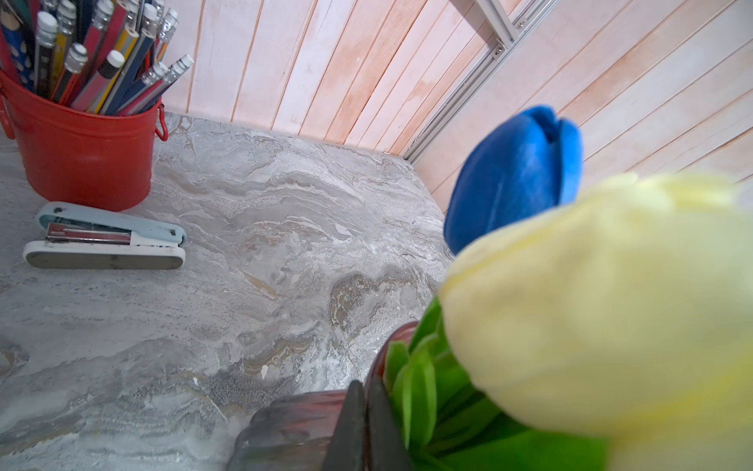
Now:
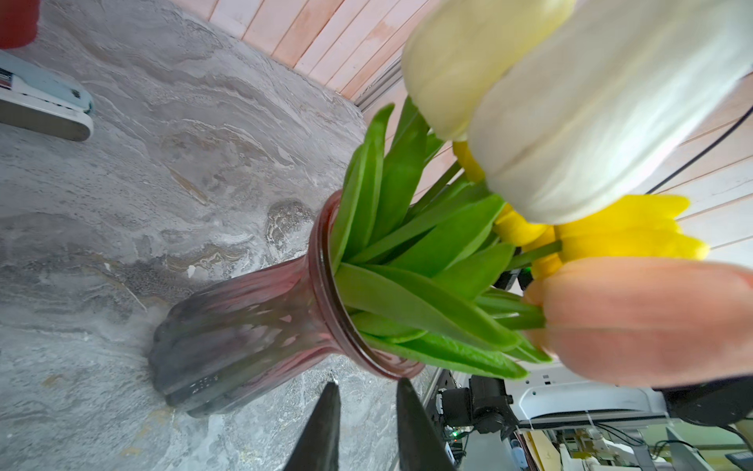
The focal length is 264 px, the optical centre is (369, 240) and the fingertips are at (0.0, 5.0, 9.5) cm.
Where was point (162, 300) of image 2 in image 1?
[240, 407]
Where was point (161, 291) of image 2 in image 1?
[239, 398]
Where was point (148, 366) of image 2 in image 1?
out of view
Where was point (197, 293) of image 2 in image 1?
[269, 398]
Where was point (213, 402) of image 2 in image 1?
out of view
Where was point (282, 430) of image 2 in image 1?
out of view
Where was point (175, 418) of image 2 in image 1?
out of view
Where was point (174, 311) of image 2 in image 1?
[249, 424]
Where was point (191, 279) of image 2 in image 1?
[264, 380]
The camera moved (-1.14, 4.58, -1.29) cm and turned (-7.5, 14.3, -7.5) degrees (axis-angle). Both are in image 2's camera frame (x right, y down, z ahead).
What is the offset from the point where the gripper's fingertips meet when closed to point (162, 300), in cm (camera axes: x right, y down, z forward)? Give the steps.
Same point in image 1: (240, 407)
Lens distortion: small, but non-square pixels can throw off triangulation
Depth ~ 24.0 cm
Right of the camera ~ -18.9 cm
Down from the camera ~ 5.1 cm
Offset = (right, down, depth) - fingertips = (-18.9, 5.1, 24.0) - (0.0, 5.0, 9.5) = (-18.9, 0.1, 14.5) cm
Between the fingers? no
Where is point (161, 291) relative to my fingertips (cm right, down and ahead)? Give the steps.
Same point in image 1: (239, 398)
Lens distortion: small, but non-square pixels can throw off triangulation
Depth ~ 24.2 cm
Right of the camera ~ -19.1 cm
Down from the camera ~ 4.3 cm
Offset = (right, down, depth) - fingertips = (-19.1, 4.3, 24.2) - (0.0, 5.0, 9.5) = (-19.1, -0.7, 14.7) cm
Between the fingers? no
